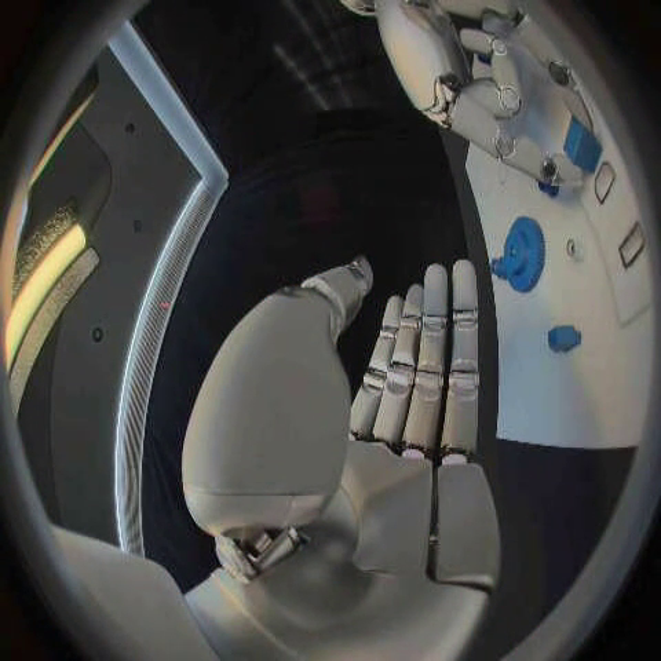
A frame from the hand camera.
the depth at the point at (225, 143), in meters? I'd say 1.124 meters.
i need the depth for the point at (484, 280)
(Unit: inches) 9.0 inches.
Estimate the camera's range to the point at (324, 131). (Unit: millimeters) Maybe 946 millimeters.
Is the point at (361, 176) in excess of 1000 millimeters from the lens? No
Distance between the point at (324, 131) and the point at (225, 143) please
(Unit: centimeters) Approximately 92.5 centimeters.
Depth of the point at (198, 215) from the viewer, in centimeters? Close to 110.2 centimeters.
